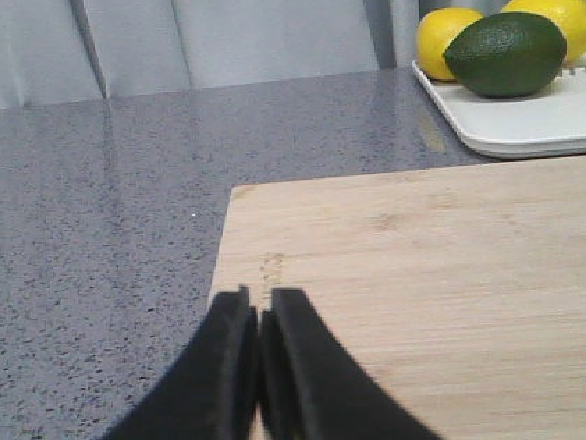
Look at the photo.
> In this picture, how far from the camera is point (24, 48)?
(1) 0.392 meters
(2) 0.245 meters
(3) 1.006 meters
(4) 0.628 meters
4
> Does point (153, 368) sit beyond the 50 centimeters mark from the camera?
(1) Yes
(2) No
2
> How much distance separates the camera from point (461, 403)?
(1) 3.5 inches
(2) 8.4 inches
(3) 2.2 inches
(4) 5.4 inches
2
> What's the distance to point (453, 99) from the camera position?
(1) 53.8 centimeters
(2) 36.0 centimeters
1
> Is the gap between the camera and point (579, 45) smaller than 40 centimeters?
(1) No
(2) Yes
1
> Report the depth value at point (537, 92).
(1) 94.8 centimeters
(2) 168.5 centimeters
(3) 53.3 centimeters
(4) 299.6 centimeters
3
